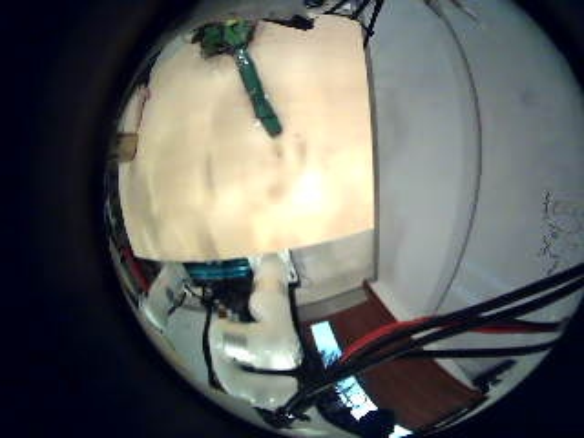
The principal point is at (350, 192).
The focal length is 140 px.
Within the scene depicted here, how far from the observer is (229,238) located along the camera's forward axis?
0.910 feet

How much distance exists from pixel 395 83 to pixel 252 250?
1.178 meters

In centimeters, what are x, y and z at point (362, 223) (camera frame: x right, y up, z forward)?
(3.8, -10.1, 44.1)

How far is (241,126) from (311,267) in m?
1.204

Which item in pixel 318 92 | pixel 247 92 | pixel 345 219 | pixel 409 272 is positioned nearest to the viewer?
pixel 247 92

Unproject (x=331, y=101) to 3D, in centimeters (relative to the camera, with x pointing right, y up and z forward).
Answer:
(-5.1, 24.4, 32.1)

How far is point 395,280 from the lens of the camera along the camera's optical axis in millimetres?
1121

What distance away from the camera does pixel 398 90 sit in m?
0.755

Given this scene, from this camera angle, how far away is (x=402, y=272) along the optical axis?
1027 mm

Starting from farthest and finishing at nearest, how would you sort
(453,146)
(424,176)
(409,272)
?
(409,272)
(424,176)
(453,146)

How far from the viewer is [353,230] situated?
0.431m

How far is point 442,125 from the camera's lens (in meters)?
0.576

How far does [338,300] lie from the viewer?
1.368m

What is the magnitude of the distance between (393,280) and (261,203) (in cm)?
133.3

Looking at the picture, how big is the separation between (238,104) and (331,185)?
32.2cm

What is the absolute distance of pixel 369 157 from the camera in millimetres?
404

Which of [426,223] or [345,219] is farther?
[426,223]

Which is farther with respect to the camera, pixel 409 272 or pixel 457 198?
pixel 409 272

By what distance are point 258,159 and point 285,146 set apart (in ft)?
0.239

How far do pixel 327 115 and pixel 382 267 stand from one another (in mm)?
1434

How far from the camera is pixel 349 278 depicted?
4.348 feet

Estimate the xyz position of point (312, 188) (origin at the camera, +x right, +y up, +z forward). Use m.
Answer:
(-0.099, 0.010, 0.352)

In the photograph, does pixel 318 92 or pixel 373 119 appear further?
pixel 373 119
